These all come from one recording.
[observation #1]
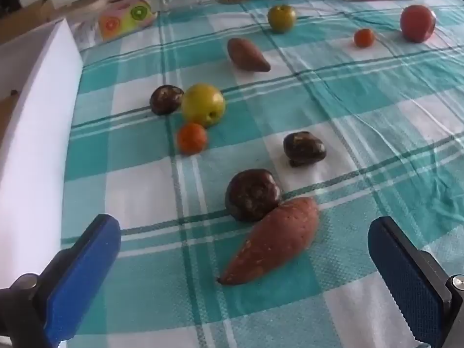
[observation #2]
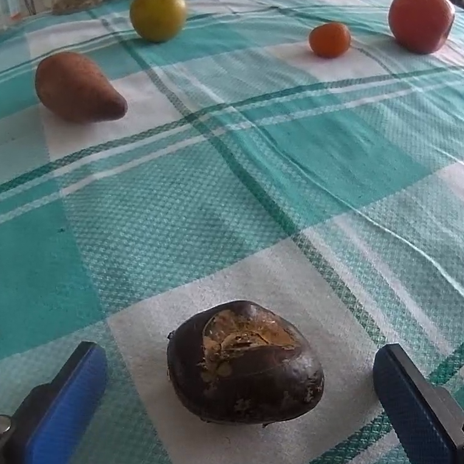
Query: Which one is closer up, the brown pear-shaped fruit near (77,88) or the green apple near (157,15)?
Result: brown pear-shaped fruit
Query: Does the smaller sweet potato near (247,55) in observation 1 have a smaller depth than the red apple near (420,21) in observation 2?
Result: no
